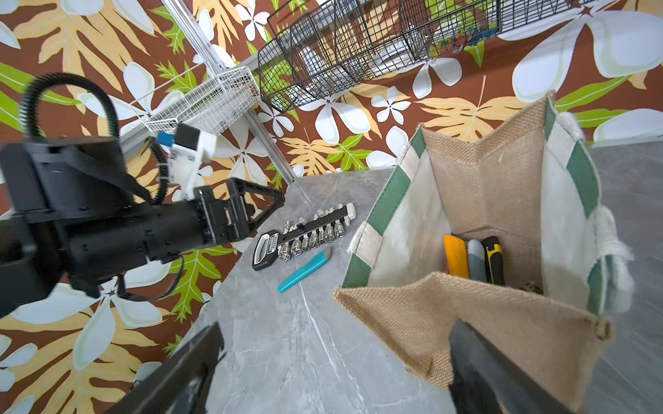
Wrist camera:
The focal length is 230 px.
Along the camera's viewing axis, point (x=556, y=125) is 22.0 cm out.
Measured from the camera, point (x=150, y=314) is 60.3 cm away.
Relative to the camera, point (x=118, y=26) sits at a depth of 54.6 cm.
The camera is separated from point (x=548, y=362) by 18.0 cm.
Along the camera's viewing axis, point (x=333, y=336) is 42.8 cm out.
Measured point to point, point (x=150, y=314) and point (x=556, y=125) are 85.2 cm apart.
